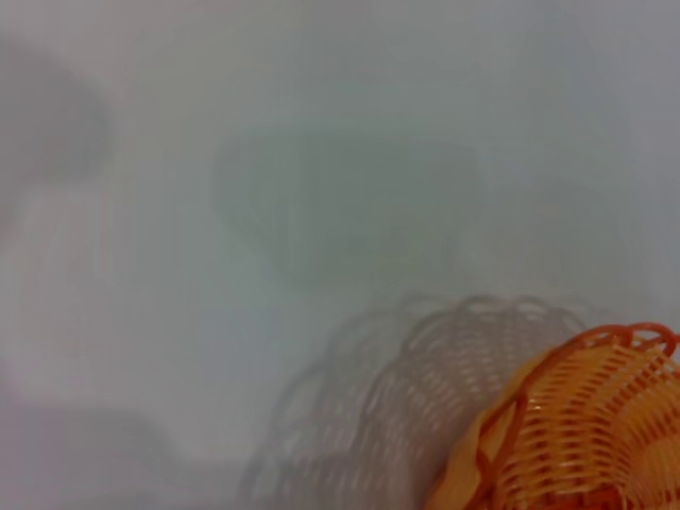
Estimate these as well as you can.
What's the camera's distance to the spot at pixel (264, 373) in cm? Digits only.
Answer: 19.1
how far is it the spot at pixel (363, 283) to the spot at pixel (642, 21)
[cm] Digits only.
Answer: 27.3
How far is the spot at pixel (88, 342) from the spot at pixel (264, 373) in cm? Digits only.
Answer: 5.2
